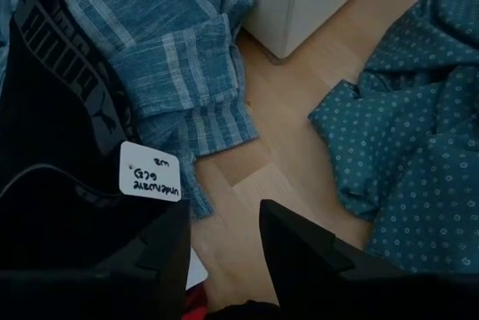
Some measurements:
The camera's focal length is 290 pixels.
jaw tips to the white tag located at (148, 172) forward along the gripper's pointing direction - 8 cm
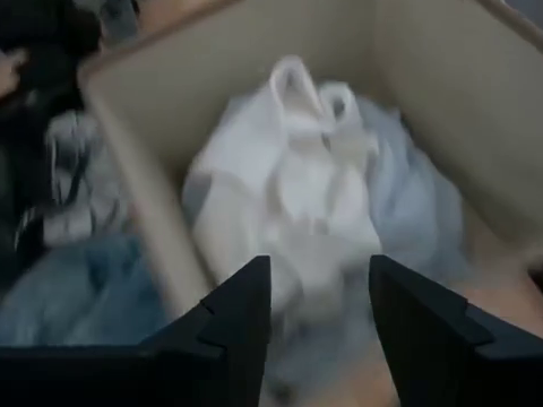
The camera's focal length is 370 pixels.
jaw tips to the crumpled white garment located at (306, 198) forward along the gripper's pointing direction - 17 cm
